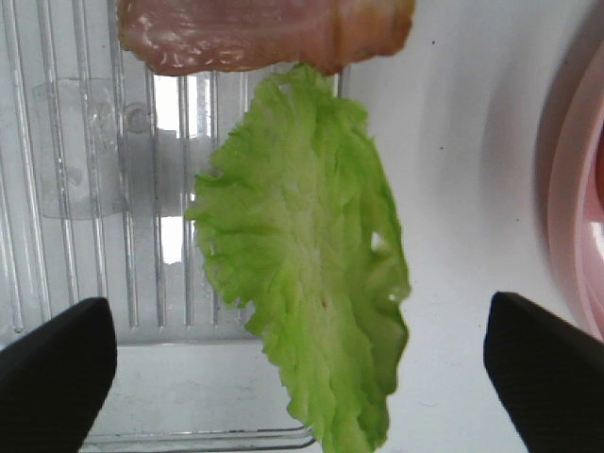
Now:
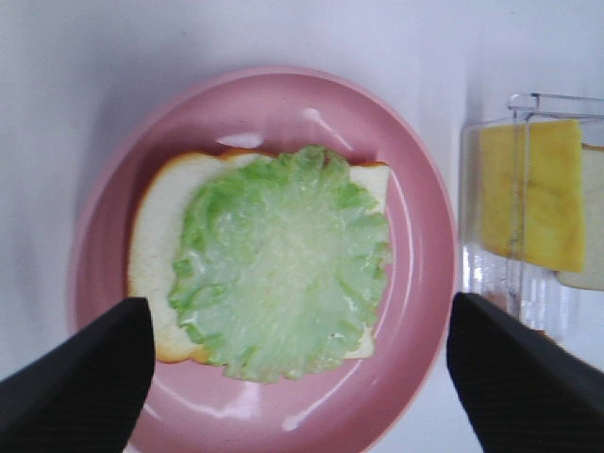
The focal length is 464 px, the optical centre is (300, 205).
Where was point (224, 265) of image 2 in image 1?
out of view
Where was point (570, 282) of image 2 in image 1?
out of view
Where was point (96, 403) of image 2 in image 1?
on the gripper
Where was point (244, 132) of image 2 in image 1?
out of view
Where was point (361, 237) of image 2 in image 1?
out of view
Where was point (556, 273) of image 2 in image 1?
out of view
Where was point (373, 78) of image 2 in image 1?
out of view
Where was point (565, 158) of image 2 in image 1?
out of view
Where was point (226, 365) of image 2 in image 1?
out of view
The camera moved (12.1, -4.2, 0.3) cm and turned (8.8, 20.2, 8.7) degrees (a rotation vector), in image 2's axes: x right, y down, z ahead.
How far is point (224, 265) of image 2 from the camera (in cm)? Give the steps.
In image 1: out of view, so can't triangulate
Depth by eye ≈ 20.9 cm
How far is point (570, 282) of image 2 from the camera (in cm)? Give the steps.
In image 1: out of view, so can't triangulate
Depth by eye ≈ 35.5 cm
